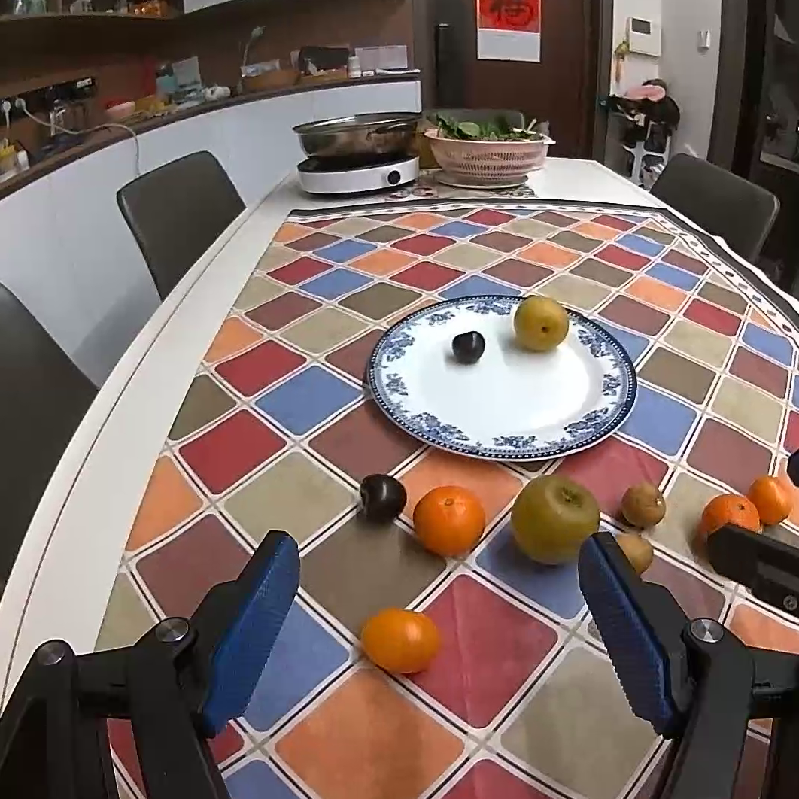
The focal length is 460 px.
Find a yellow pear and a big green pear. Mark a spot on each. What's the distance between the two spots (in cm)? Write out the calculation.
Yellow pear: pixel (539, 323), depth ~ 37.6 cm
Big green pear: pixel (554, 518), depth ~ 22.6 cm
Difference across the image ~ 13.3 cm
Depth difference = 37.6 - 22.6 = 15.0 cm
Total distance = sqrt(difference across the image**2 + depth difference**2) = sqrt(13.3**2 + 15.0**2) = 20.0 cm
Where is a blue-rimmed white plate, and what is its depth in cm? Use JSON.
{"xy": [505, 425], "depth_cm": 33.0}
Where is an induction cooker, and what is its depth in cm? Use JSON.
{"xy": [358, 172], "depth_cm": 75.4}
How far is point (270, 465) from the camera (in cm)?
31.1
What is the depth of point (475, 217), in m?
0.691
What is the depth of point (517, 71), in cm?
189.1
